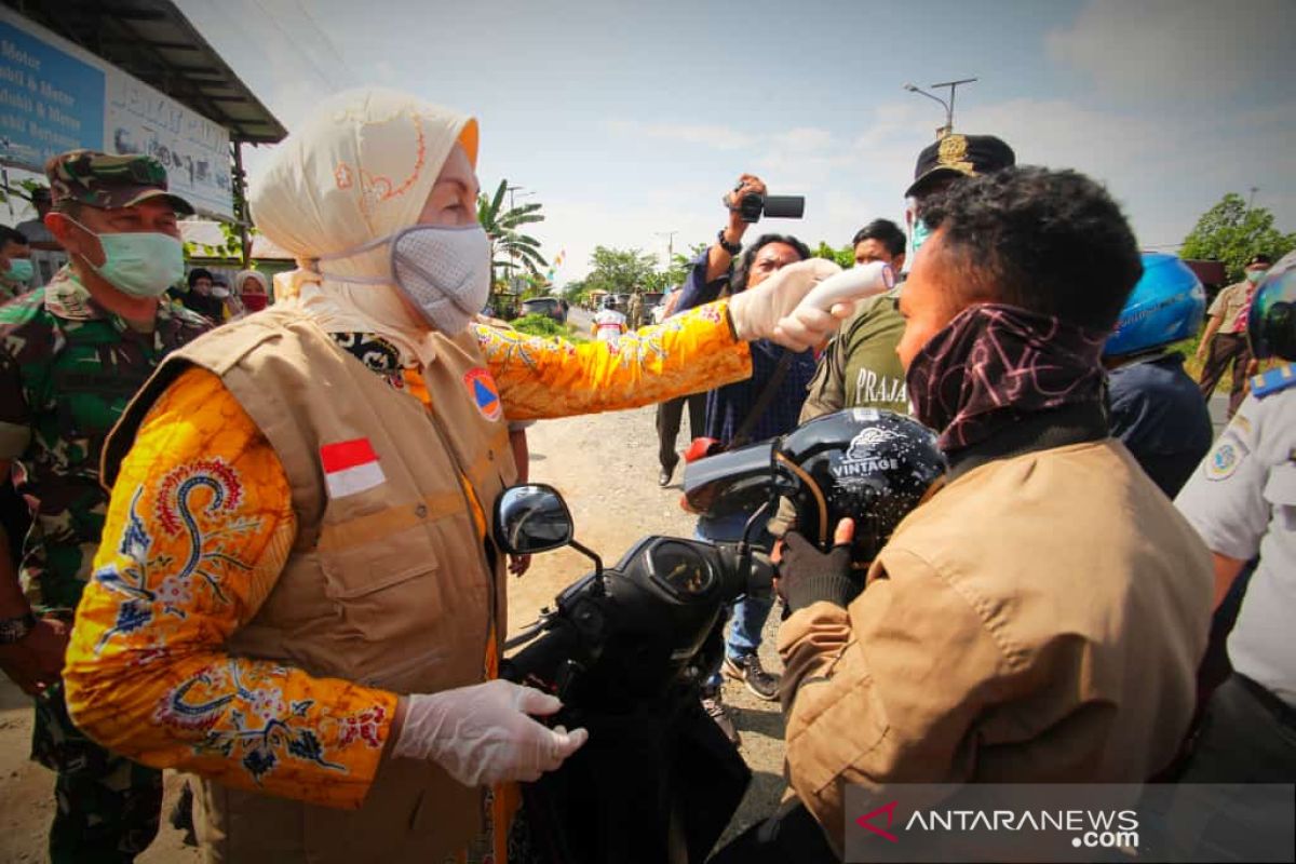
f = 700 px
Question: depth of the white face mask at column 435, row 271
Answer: 0.731 metres

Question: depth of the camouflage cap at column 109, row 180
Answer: 1.174 metres

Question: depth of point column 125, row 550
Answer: 0.555 metres

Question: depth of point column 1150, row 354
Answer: 1.263 metres

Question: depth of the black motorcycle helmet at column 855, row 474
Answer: 0.814 metres

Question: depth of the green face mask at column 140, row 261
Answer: 1.176 metres

